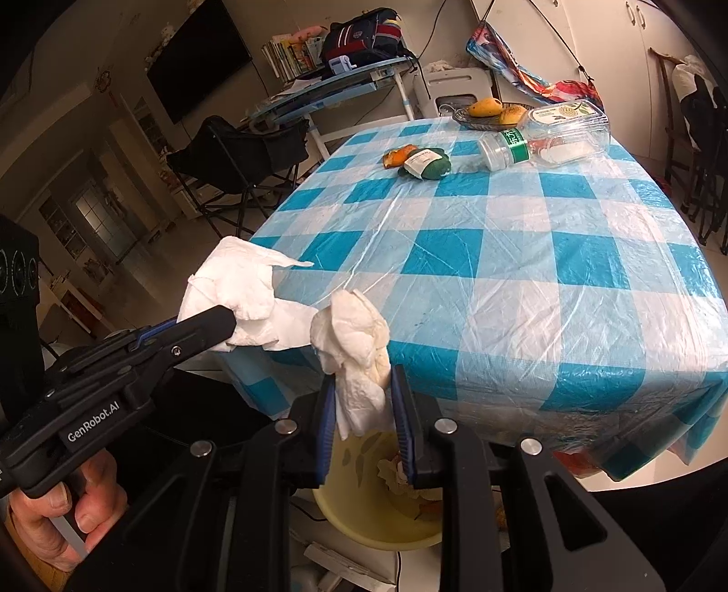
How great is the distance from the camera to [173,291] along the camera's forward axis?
1.620 meters

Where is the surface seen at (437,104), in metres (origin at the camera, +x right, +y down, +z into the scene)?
(0.344, -0.940, 1.031)

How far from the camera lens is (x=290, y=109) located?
1.108 metres

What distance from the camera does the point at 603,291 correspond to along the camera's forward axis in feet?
0.410

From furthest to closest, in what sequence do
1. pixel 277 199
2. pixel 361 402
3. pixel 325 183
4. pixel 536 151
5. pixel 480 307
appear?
pixel 277 199, pixel 325 183, pixel 536 151, pixel 480 307, pixel 361 402

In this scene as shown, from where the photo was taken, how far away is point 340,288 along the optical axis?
0.210 meters

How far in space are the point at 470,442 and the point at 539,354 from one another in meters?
0.081

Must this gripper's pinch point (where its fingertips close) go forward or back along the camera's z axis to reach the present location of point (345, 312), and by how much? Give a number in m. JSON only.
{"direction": "back", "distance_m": 0.025}

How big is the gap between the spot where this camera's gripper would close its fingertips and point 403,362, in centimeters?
3.5

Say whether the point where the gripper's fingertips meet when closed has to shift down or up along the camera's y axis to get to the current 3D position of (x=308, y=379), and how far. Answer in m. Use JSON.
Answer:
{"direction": "down", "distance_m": 0.034}

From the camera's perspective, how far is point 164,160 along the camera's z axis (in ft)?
6.661

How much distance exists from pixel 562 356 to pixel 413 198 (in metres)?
0.209

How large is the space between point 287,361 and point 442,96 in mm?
1314

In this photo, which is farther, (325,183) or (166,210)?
(166,210)

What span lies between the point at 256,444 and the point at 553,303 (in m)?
0.162

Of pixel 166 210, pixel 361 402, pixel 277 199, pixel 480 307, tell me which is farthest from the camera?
pixel 166 210

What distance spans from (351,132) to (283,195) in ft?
1.886

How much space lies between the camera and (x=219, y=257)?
14.7cm

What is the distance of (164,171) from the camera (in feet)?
6.482

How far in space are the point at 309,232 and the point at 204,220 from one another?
2547 mm

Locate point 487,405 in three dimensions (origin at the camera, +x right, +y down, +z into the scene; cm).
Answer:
(7.6, 6.2, 15.3)

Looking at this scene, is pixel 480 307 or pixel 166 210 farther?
pixel 166 210

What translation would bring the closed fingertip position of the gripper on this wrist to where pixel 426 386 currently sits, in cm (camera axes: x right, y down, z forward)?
(3.7, 1.3, 3.3)

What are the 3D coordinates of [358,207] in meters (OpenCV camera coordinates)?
(-0.006, -0.106, 0.292)

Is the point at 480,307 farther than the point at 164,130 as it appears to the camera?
No

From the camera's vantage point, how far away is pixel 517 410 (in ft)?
0.469

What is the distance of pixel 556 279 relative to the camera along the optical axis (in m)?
0.146
